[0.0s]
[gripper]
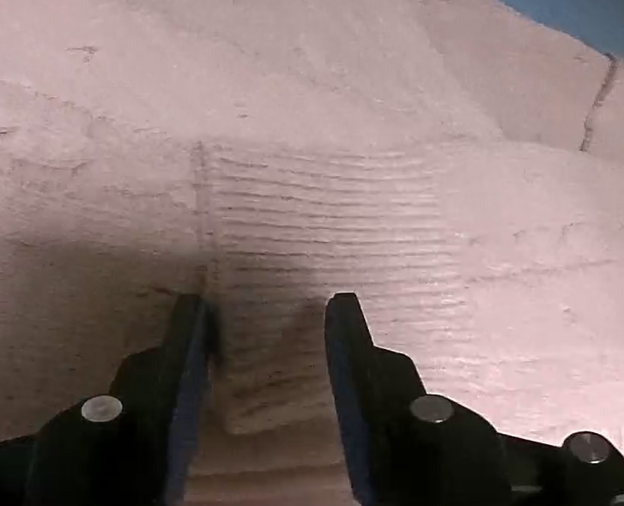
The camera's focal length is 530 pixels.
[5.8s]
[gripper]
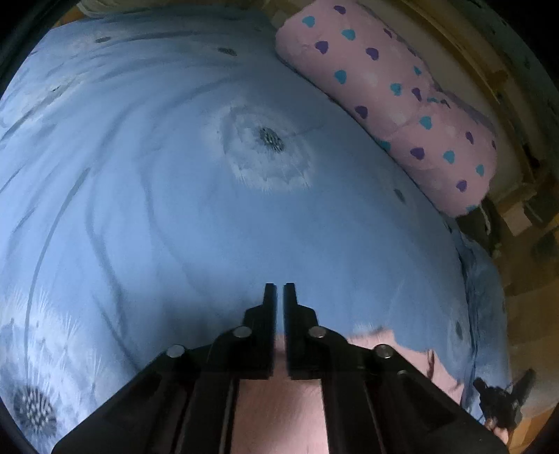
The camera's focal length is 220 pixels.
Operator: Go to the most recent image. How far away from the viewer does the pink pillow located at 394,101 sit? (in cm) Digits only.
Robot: 43.6
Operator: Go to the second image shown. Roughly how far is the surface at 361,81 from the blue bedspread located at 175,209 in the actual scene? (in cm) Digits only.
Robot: 57.2
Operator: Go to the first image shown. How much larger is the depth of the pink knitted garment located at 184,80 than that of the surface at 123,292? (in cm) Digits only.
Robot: 2.1
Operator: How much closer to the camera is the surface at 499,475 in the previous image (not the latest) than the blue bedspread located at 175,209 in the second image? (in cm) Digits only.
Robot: 9.2
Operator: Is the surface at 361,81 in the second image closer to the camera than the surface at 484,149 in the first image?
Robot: no
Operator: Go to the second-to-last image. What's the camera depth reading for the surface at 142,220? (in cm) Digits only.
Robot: 12.8
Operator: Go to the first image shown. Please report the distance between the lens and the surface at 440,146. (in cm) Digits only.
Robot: 19.0
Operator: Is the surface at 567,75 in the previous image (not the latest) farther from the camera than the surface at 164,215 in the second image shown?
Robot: yes
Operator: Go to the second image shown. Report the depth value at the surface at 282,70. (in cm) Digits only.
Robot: 48.3
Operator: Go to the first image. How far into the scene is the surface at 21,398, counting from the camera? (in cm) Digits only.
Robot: 10.6
